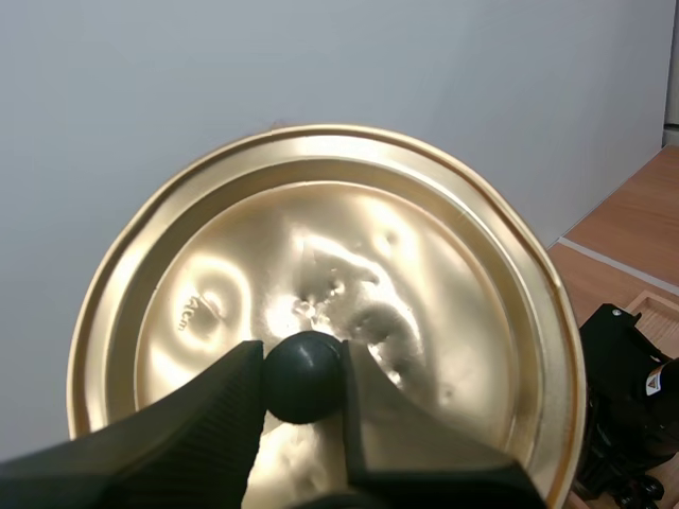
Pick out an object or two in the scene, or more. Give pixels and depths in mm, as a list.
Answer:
- brass-coloured lid (424, 266): 142 mm

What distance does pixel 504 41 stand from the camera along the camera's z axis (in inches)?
16.70

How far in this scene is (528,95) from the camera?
0.476m

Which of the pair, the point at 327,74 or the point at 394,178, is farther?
the point at 327,74

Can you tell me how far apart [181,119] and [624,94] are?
0.592m

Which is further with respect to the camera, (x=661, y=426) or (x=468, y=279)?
(x=661, y=426)

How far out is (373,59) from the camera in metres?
0.358

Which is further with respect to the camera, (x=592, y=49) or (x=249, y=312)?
(x=592, y=49)

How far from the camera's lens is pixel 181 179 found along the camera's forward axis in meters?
0.144

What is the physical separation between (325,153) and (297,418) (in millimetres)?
86

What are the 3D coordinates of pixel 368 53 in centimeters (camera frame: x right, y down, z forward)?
(1.9, -17.2, 35.4)

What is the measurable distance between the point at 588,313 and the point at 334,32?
475mm

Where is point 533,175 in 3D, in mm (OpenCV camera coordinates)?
(247, -104, 546)

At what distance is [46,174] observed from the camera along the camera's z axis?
271 millimetres

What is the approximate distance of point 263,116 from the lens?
33.0 cm

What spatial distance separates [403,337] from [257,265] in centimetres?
5.6

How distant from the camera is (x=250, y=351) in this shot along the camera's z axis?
11.2 cm

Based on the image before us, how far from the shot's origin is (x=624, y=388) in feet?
1.114
